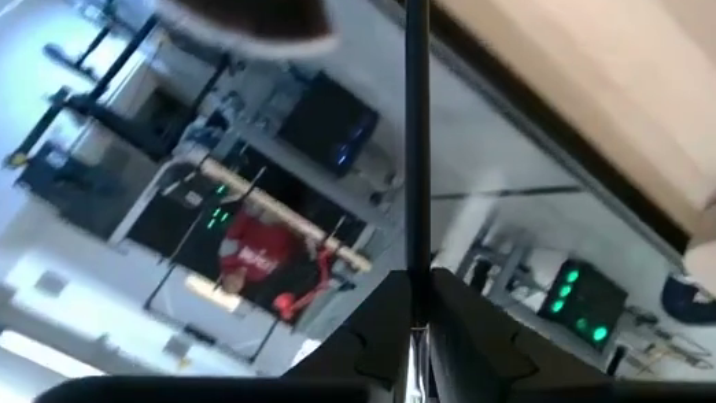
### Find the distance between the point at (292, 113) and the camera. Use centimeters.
It's 274.6 centimeters away.

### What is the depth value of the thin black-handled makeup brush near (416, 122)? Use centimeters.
Estimated at 10.3 centimeters.

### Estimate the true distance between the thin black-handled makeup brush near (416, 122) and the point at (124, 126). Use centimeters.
About 311.2 centimeters, straight-line.

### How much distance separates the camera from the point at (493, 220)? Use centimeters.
I'd estimate 290.6 centimeters.

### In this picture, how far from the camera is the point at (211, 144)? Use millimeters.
It's about 2855 millimeters away.

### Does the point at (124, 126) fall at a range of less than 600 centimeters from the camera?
yes

